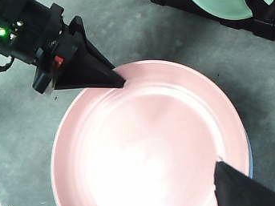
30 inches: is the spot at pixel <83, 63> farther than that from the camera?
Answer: Nope
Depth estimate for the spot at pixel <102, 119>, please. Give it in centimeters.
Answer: Its depth is about 42.1 centimeters.
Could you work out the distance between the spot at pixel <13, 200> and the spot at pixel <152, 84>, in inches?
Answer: Roughly 9.0 inches.
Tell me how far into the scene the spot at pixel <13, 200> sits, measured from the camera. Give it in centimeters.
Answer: 45.1 centimeters from the camera.
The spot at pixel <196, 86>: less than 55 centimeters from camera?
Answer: Yep
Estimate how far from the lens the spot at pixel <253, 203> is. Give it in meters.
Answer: The depth is 0.099 meters.
